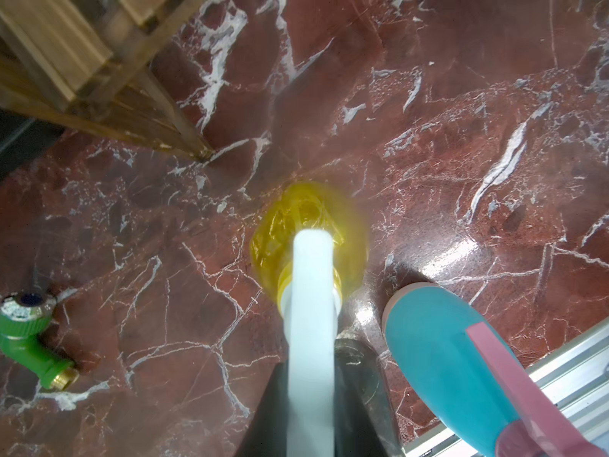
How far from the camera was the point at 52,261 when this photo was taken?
28.2 centimetres

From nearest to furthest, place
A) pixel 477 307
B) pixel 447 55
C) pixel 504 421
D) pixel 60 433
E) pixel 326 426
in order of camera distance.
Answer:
1. pixel 326 426
2. pixel 504 421
3. pixel 447 55
4. pixel 477 307
5. pixel 60 433

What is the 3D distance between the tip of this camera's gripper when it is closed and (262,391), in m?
0.226

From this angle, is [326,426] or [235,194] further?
[235,194]

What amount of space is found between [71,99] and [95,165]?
19.3 cm

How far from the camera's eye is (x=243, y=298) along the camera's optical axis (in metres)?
0.274

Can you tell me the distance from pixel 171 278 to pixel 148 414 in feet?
0.496

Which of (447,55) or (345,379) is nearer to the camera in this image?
(345,379)

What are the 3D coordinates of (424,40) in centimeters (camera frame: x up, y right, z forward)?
(16.8, 11.5, 24.1)

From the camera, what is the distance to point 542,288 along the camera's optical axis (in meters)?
0.256

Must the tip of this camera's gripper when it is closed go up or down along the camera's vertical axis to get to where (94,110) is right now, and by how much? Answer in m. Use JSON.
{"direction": "up", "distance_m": 0.104}

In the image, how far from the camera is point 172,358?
0.285m

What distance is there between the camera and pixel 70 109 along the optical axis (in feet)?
0.384

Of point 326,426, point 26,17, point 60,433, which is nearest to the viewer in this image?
point 326,426

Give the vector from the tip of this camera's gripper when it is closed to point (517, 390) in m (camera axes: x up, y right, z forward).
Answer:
(-0.012, 0.086, 0.008)

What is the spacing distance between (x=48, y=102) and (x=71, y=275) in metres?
0.243

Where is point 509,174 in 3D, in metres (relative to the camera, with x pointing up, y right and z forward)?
(0.050, 0.202, 0.248)

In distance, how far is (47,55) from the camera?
11.2 cm

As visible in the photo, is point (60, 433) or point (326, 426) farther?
point (60, 433)

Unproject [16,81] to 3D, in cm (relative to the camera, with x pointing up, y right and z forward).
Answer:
(5.5, -11.5, 10.4)

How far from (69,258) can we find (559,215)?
20.06 inches

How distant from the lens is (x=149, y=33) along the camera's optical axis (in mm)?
114

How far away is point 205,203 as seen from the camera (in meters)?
0.267

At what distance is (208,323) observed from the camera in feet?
0.915

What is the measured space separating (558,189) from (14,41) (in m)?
0.401

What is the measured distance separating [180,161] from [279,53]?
0.461 feet

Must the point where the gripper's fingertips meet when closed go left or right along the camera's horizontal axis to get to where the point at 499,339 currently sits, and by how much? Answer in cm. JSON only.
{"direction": "right", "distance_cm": 9.1}
